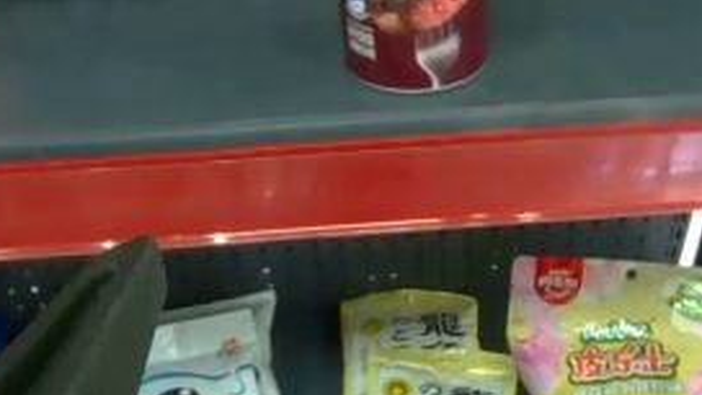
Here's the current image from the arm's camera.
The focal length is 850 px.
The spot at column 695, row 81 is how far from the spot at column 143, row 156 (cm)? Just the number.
24.1

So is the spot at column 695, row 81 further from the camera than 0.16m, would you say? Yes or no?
Yes

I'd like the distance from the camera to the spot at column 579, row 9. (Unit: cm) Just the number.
43.1

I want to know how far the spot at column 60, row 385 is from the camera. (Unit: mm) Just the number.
93

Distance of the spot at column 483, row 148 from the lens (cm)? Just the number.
36.0

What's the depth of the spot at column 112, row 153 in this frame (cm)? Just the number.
36.9

